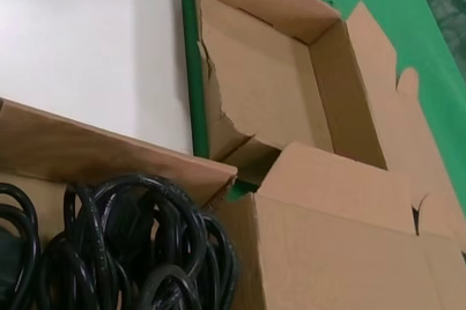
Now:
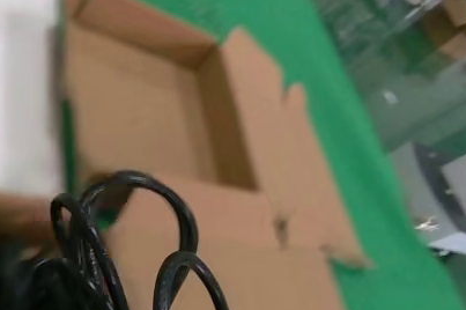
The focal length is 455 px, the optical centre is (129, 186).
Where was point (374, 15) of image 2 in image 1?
[457, 10]
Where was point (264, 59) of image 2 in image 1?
[382, 39]
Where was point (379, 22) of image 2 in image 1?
[463, 17]
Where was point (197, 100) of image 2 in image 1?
[313, 76]
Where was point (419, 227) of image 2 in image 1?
out of view
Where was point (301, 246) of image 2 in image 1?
[434, 233]
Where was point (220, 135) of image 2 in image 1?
[340, 114]
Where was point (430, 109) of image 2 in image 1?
out of view
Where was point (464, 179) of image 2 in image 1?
out of view
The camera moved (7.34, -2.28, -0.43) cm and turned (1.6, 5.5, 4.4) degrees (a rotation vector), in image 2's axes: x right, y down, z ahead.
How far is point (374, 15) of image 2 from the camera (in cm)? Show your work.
Same point in image 1: (457, 10)
Lens distortion: too large to triangulate
Estimated depth: about 409.7 cm
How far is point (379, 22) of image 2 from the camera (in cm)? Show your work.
Same point in image 1: (463, 17)
Lens distortion: too large to triangulate
Estimated depth: about 407.5 cm
